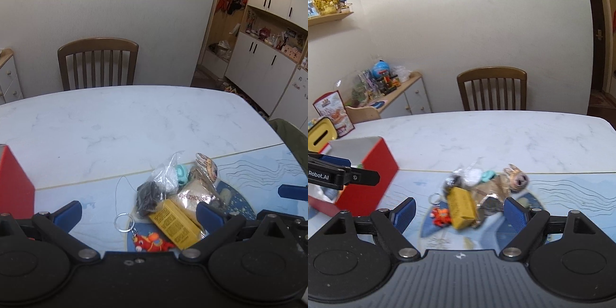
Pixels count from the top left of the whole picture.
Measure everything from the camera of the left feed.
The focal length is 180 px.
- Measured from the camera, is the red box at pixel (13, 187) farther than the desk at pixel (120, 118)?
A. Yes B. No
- B.
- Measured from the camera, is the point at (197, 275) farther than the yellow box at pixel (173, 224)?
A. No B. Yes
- A.
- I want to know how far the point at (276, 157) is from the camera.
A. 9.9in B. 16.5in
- B.
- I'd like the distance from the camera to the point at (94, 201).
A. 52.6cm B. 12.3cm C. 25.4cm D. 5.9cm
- C.
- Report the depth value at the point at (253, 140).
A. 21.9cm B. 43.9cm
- B.
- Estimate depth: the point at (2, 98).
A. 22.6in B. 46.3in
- A.
